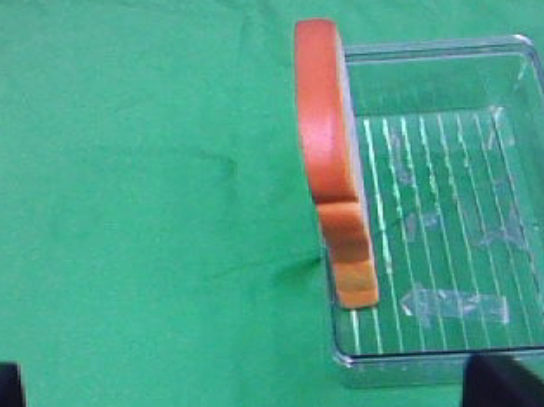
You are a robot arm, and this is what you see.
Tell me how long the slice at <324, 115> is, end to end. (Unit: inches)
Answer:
6.0 inches
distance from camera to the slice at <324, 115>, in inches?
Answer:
14.3 inches
